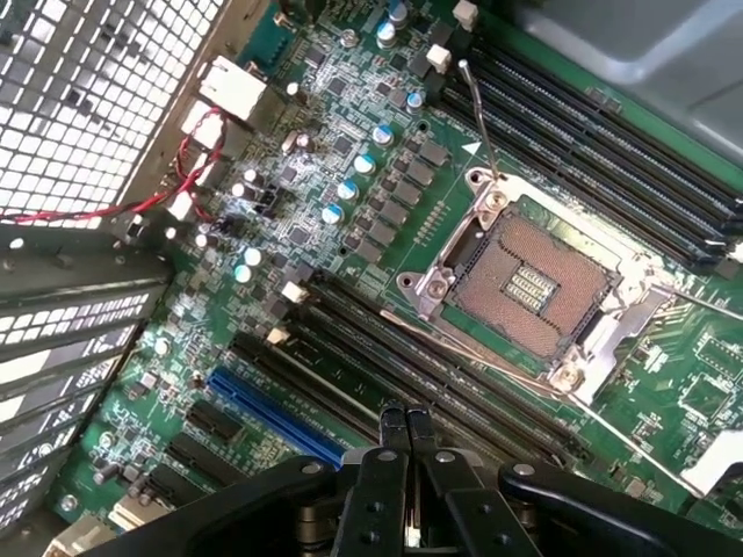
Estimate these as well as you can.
Q: What gripper opening do I need for the empty processor socket? Tell me briefly.
A: Approximately 0.058 metres.
Q: distance camera the empty processor socket
Tell me briefly.
A: That's 0.204 metres.
